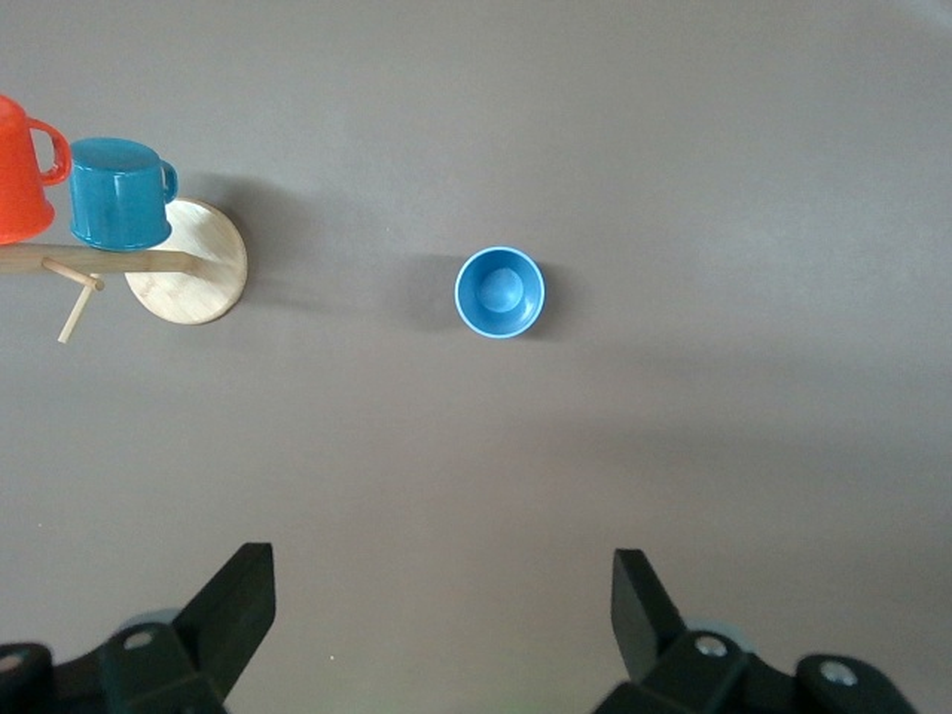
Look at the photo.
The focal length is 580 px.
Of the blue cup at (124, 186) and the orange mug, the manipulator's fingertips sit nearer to the orange mug.
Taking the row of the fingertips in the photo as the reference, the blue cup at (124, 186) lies above it.
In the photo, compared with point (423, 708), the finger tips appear higher.
